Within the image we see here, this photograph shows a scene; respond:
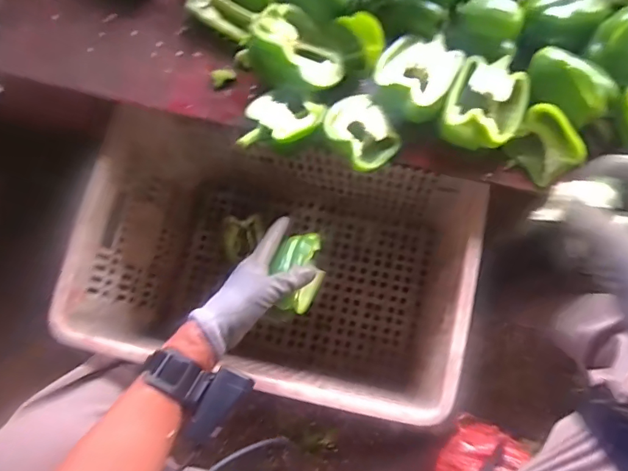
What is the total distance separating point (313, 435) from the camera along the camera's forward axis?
845 mm

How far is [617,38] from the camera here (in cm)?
51.7

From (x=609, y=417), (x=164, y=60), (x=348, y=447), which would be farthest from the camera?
(x=348, y=447)

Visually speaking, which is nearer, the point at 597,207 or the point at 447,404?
the point at 597,207

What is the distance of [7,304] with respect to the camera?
1308mm

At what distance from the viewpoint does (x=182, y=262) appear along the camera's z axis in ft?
3.381

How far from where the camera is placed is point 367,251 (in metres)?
0.921

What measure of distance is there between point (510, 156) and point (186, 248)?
2.424ft

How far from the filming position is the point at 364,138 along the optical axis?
0.545m

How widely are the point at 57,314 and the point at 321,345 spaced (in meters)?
0.449

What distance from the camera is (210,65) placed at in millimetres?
653

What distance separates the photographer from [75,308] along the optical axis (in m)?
0.686

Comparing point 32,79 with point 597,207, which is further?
point 32,79

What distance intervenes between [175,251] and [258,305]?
2.039 feet

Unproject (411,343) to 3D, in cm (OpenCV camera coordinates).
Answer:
(19.1, 21.2, 85.6)

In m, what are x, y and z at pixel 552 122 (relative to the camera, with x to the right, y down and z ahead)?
(0.275, -0.129, 0.515)

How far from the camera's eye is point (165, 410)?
0.411m

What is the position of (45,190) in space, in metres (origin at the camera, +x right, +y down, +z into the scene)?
(-0.976, -0.158, 1.751)

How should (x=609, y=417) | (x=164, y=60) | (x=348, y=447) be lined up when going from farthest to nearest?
(x=348, y=447) > (x=164, y=60) > (x=609, y=417)

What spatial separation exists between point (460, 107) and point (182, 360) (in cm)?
40.8

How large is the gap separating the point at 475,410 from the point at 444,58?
63.6 centimetres

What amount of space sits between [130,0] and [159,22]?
0.067m

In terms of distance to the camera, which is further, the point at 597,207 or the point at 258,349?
the point at 258,349
